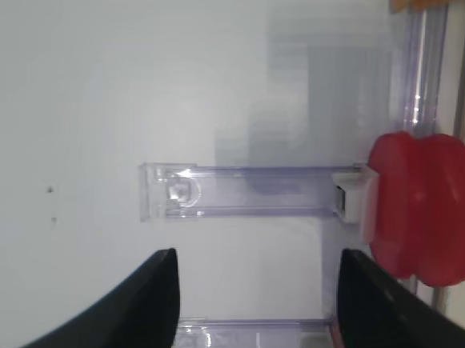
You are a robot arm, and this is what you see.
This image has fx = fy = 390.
Query: Tell me whether the tomato slices @ (428, 210) sits left of the fingers. Write 1 for yes and 0 for no.
Result: 0
Query: How far away along the pointing direction is the tomato slices @ (428, 210) from the gripper fingertips?
Result: 6.4cm
